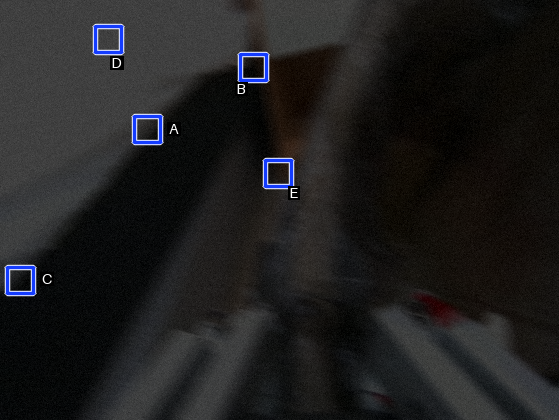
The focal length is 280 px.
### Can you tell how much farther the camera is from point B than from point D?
43.3 cm

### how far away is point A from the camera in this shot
32.9 cm

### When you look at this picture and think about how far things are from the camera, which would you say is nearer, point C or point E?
point C

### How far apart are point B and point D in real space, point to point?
46.9 cm

